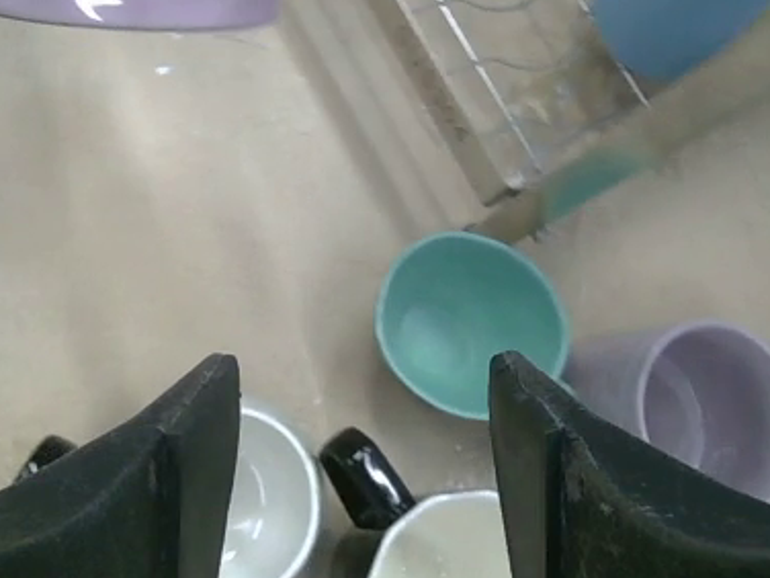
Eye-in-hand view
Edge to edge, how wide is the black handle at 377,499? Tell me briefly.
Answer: About 3.9 centimetres, judging by the image.
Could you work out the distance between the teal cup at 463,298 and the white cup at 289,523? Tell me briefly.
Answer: Around 15.4 centimetres.
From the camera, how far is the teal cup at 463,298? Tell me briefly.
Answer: 41.7 centimetres or so.
